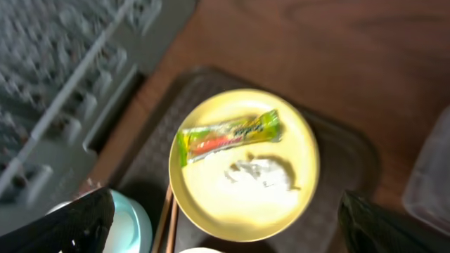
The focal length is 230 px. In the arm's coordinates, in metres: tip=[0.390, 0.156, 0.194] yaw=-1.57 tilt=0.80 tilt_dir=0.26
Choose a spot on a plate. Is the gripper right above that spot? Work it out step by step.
Plate: at (243, 204)
Spot straight below the gripper: (265, 207)
Gap right in the picture ≈ -0.027 m
Gap up in the picture ≈ 0.003 m
Picture right, in the arm's axes = (cos(yaw), sin(yaw)) = (cos(-1.57), sin(-1.57)) = (0.001, -1.000)
Picture up, in the arm's axes = (-sin(yaw), cos(yaw)) = (1.000, 0.001)
Move = gap right × picture right + gap up × picture up = -0.027 × (0.001, -1.000) + 0.003 × (1.000, 0.001) = (0.003, 0.027) m
Target = tip + move = (0.390, 0.156) + (0.003, 0.027) = (0.393, 0.183) m
Distance to move = √(0.003² + 0.027²) = 0.027 m
Lined up (within 0.02 m)? 0.027 ≥ 0.02, so no
